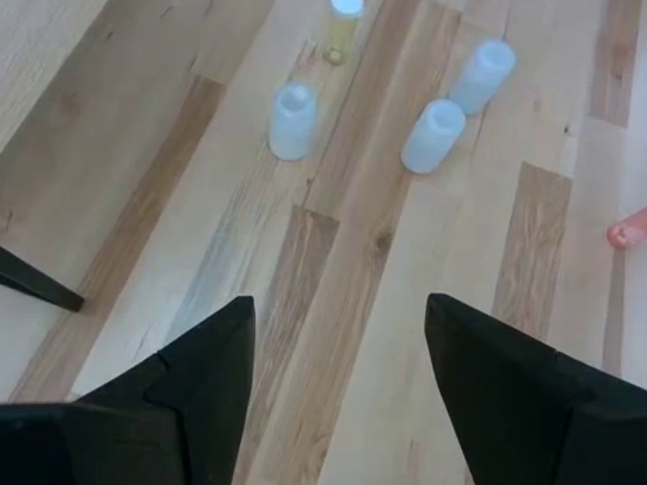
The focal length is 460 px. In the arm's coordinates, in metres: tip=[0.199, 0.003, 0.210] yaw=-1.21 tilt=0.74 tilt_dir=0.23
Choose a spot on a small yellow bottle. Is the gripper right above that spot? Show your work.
Small yellow bottle: at (345, 0)
Where the gripper would land: (278, 385)
Gap right in the picture ≈ 0.046 m
Gap up in the picture ≈ 0.288 m
Picture right, in the arm's axes = (cos(yaw), sin(yaw)) = (cos(-1.21), sin(-1.21)) = (0.353, -0.936)
Picture up, in the arm's axes = (-sin(yaw), cos(yaw)) = (0.936, 0.353)
Move = gap right × picture right + gap up × picture up = 0.046 × (0.353, -0.936) + 0.288 × (0.936, 0.353) = (0.286, 0.059) m
Goal = tip + move = (0.199, 0.003) + (0.286, 0.059) = (0.485, 0.062) m
Distance to move = √(0.286² + 0.059²) = 0.292 m
Lined up (within 0.02 m)? 0.292 ≥ 0.02, so no
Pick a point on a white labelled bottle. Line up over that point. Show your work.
White labelled bottle: at (439, 126)
Where the gripper would land: (278, 385)
Gap right in the picture ≈ 0.111 m
Gap up in the picture ≈ 0.175 m
Picture right, in the arm's axes = (cos(yaw), sin(yaw)) = (cos(-1.21), sin(-1.21)) = (0.353, -0.936)
Picture up, in the arm's axes = (-sin(yaw), cos(yaw)) = (0.936, 0.353)
Move = gap right × picture right + gap up × picture up = 0.111 × (0.353, -0.936) + 0.175 × (0.936, 0.353) = (0.203, -0.042) m
Goal = tip + move = (0.199, 0.003) + (0.203, -0.042) = (0.402, -0.039) m
Distance to move = √(0.203² + (-0.042)²) = 0.207 m
Already lined up (within 0.02 m)? 0.207 ≥ 0.02, so no
